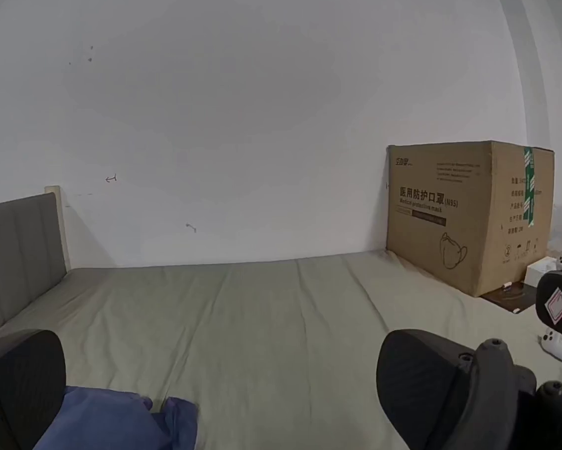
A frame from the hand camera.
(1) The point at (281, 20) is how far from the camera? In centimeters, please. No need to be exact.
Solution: Approximately 104 centimeters.
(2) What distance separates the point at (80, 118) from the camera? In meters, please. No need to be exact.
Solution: Approximately 0.92 meters.
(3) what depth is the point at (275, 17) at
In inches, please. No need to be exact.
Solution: Approximately 41 inches.
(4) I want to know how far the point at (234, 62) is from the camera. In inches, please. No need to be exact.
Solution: Approximately 41 inches.
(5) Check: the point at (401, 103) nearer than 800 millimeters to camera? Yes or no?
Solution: No.
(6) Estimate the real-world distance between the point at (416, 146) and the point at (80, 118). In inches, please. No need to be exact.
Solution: Approximately 57 inches.
